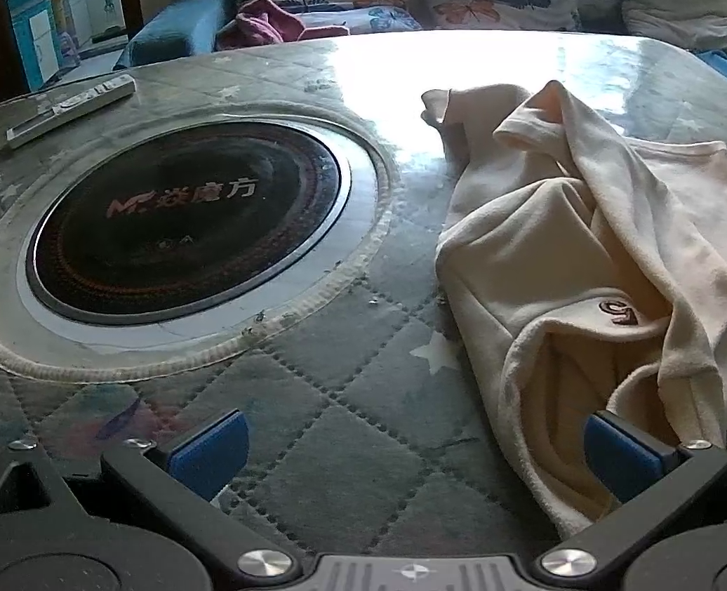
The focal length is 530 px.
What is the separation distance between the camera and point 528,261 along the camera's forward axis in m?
0.222

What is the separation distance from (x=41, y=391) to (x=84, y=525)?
0.200 metres

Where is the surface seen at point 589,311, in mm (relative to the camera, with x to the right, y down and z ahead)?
(90, 7, 193)

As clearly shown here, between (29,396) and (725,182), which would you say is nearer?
(29,396)

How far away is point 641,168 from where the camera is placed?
0.286 m

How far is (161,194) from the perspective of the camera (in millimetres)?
353

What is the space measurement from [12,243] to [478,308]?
336 millimetres

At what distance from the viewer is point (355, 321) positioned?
0.804 feet

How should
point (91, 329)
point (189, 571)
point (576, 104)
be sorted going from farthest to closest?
point (576, 104)
point (91, 329)
point (189, 571)

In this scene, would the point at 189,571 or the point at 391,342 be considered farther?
the point at 391,342

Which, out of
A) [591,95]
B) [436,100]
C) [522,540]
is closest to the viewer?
[522,540]

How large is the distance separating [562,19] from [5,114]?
183.1 cm

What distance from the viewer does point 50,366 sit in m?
0.236

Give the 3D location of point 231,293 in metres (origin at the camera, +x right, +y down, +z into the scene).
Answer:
(-0.070, -0.001, 0.271)

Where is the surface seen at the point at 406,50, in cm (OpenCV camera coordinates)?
(4.4, -27.4, 53.6)

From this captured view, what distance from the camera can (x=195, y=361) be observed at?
0.767 feet

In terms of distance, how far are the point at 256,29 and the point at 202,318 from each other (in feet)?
4.484

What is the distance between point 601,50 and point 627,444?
1.970 ft

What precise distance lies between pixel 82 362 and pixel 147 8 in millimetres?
2018

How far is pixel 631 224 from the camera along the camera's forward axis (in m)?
0.205

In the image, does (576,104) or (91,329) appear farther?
(576,104)

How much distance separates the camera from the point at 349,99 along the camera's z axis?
0.439 meters

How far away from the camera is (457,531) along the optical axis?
169 millimetres
